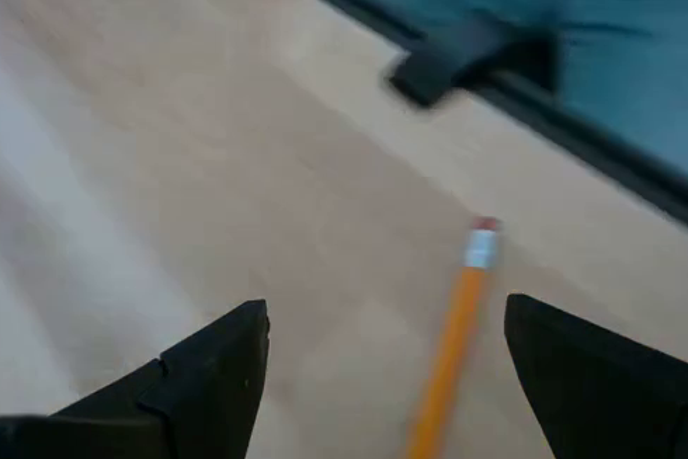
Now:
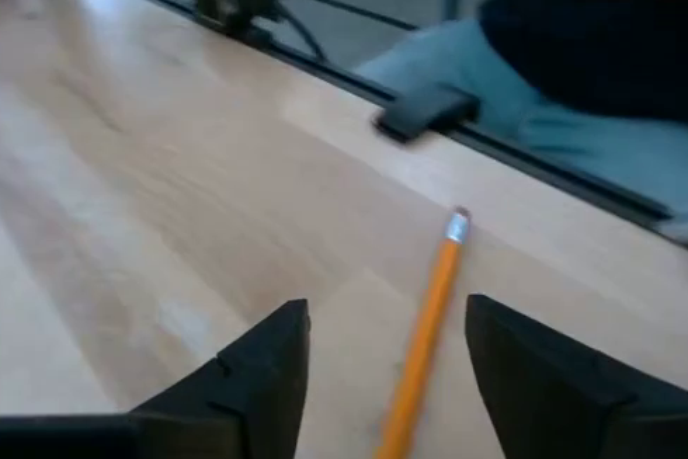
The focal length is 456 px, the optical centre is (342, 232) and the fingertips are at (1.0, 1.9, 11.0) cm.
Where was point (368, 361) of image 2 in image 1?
[372, 418]
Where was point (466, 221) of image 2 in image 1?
[496, 237]
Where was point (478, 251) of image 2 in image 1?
[505, 277]
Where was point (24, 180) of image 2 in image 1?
out of view
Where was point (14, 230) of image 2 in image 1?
out of view
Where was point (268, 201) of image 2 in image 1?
[263, 199]
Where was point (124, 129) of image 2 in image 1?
[93, 86]
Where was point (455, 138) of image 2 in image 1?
[487, 96]
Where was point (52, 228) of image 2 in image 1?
[30, 230]
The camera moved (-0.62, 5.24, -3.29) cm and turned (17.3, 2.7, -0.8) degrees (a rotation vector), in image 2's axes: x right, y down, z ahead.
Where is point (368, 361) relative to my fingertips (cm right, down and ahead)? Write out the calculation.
Match in image 1: (372, 418)
Lens distortion: small
With the camera's turn undone = (372, 418) rotated by (-17.3, -2.7, 0.8) degrees = (350, 607)
Parallax in y = 607 - 361 = 246 px
Pixels from centre = 607 - 232 = 375 px
Depth = (focal length · move down - pixels from centre · move ahead) / parallax = (456 · 5.24 - 375 · (-3.29)) / 246 = (2389.44 - (-1233.75)) / 246 = 3623.19 / 246 = 14.7 cm
Right of the camera = (x - centre x) · depth / focal length = (368 - 342) · 14.7 / 456 = 0.8 cm
Down from the camera = (y - centre y) · depth / focal length = (361 - 232) · 14.7 / 456 = 4.2 cm
From the fingertips = (right, down, depth) - fingertips = (0.8, 4.2, 14.7) - (1.0, 1.9, 11.0) = (-0.2, 2.3, 3.7) cm
Is that point where the fingertips would close? no
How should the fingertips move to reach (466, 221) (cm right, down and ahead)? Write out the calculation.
Match in image 1: (496, 237)
Lens distortion: small
With the camera's turn undone = (496, 237) rotated by (-17.3, -2.7, 0.8) degrees = (478, 381)
Parallax in y = 381 - 221 = 160 px
Pixels from centre = 381 - 232 = 149 px
Depth = (focal length · move down - pixels from centre · move ahead) / parallax = (456 · 5.24 - 149 · (-3.29)) / 160 = (2389.44 - (-490.21)) / 160 = 2879.65 / 160 = 18.0 cm
Right of the camera = (x - centre x) · depth / focal length = (466 - 342) · 18.0 / 456 = 4.9 cm
Down from the camera = (y - centre y) · depth / focal length = (221 - 232) · 18.0 / 456 = -0.4 cm
From the fingertips = (right, down, depth) - fingertips = (4.9, -0.4, 18.0) - (1.0, 1.9, 11.0) = (3.9, -2.3, 7.0) cm
Is that point where the fingertips would close? no
